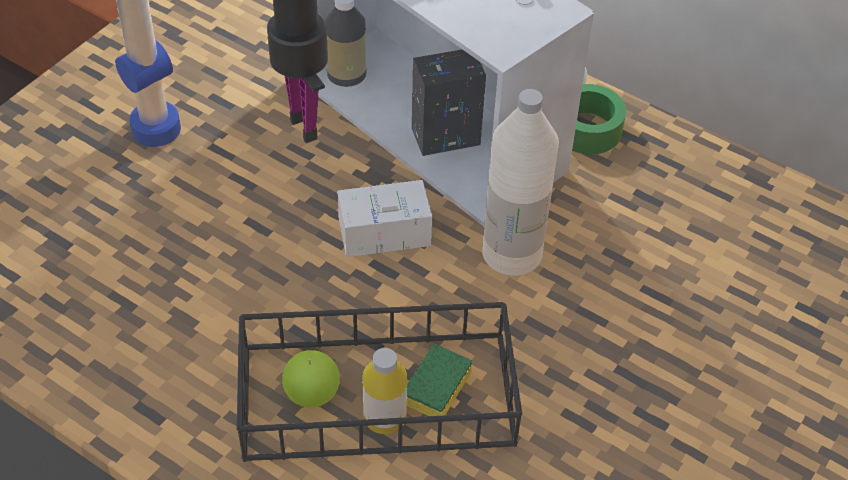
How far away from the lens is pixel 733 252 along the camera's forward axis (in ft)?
6.151

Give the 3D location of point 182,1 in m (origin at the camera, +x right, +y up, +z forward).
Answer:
(-0.420, 0.415, 2.215)

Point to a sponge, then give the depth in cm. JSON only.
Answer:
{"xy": [437, 381], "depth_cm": 168.2}

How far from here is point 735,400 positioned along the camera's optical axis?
1.707 metres

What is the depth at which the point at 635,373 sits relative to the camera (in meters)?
1.732

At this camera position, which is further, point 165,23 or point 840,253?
point 165,23

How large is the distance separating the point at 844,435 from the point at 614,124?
588mm

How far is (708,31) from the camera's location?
7.277ft

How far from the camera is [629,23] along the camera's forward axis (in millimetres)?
2312

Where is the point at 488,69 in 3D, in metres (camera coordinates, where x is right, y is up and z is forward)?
(0.101, 0.266, 1.986)

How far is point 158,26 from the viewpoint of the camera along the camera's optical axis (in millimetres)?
2171

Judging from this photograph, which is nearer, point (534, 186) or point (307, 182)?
point (534, 186)

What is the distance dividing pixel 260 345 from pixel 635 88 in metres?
1.011

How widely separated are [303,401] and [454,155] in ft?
1.691

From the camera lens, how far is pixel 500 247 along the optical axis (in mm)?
1799

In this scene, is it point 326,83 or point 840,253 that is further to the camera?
point 326,83

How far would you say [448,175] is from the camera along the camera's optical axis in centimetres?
195.0

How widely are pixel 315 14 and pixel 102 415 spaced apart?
61.3cm
